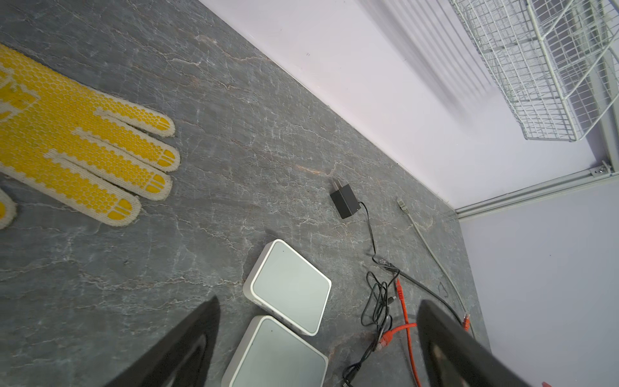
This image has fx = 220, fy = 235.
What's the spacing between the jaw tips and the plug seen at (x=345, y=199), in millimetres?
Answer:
295
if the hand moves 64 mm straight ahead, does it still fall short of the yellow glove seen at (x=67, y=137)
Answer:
Yes
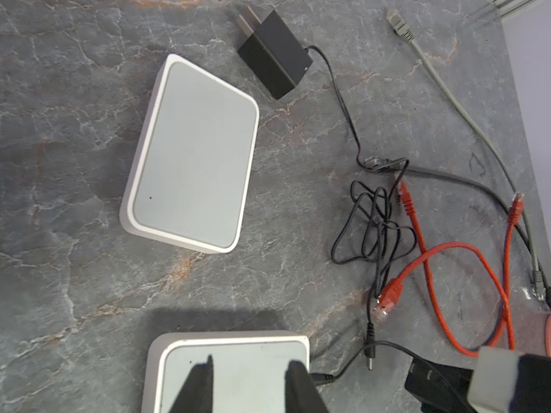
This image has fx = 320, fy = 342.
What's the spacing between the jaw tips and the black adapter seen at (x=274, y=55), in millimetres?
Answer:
208
